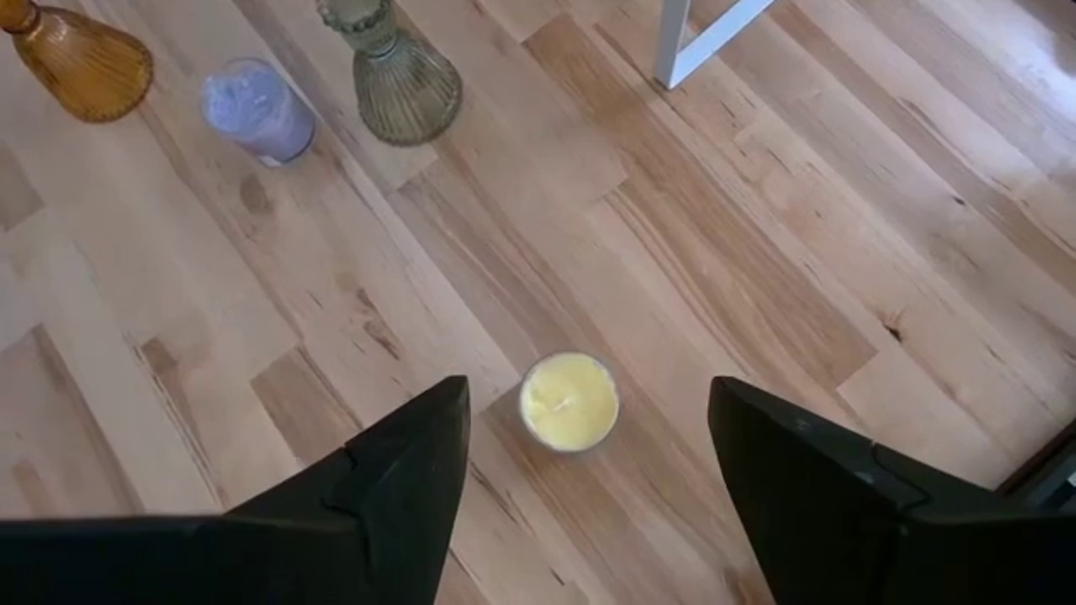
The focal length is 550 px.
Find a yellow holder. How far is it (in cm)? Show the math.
Location: (570, 402)
Edge pixels: (518, 402), (619, 402)
Span in pixels = 619 - 518 = 101 px
Physical span ≈ 5.1 cm
Distance from the camera = focal length · physical span / span in pixels = 550 · 5.1 / 101 = 27.8 cm
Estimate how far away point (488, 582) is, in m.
0.294
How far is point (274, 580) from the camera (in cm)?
4.2
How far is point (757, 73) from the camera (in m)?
0.342
